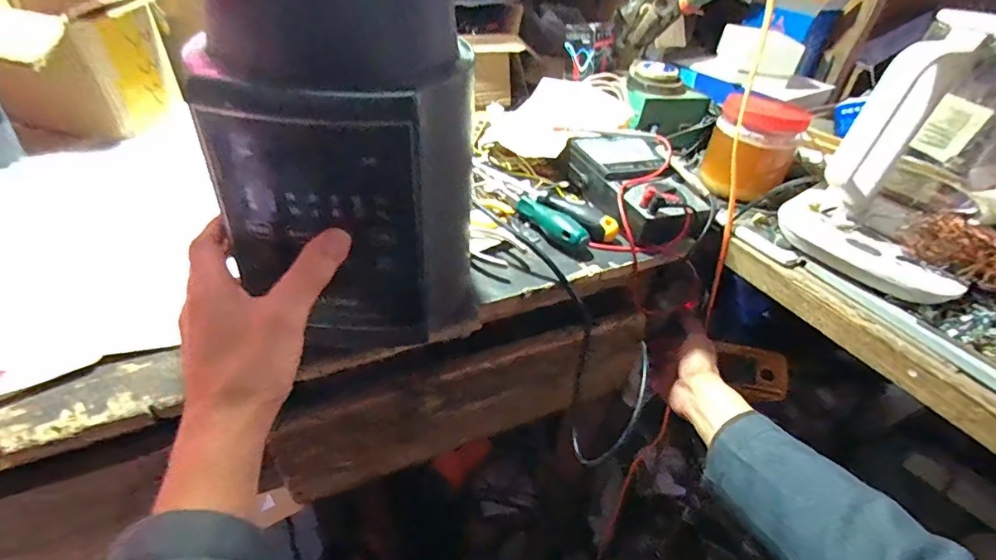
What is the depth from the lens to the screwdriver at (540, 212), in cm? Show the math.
Opposite edges: (477, 164), (586, 247)
Real size parallel to the image plane: about 15.2 cm
Size in pixels = sqrt((586 - 477)^2 + (247 - 164)^2) = 137 px
Focal length: about 490 px
Depth = focal length * real size / size in pixels = 490 * 15.2 / 137 = 54.4 cm
